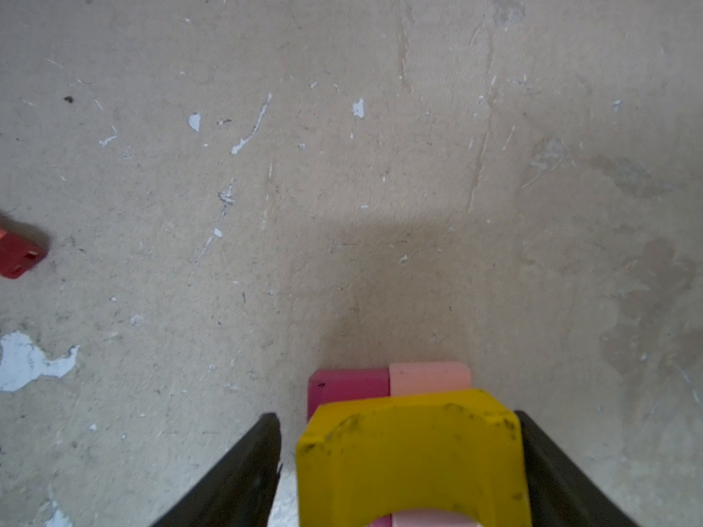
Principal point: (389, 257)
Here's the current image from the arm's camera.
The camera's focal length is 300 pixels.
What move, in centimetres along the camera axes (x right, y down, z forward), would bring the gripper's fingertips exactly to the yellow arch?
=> 0.6, -0.1, -1.3
